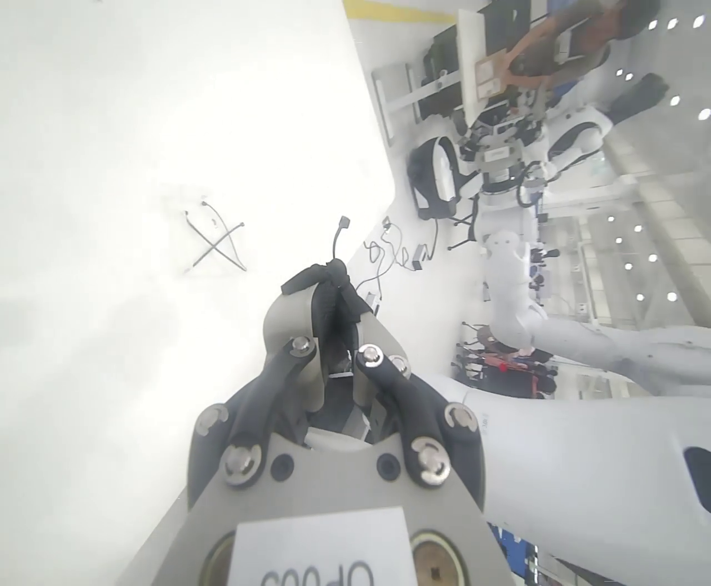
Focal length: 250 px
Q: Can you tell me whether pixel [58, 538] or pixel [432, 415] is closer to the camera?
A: pixel [432, 415]
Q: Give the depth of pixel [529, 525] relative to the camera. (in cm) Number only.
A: 36.1
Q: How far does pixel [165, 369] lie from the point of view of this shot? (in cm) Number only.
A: 27.1
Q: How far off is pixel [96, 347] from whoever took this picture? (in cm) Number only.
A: 22.8
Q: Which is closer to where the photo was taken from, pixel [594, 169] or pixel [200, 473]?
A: pixel [200, 473]
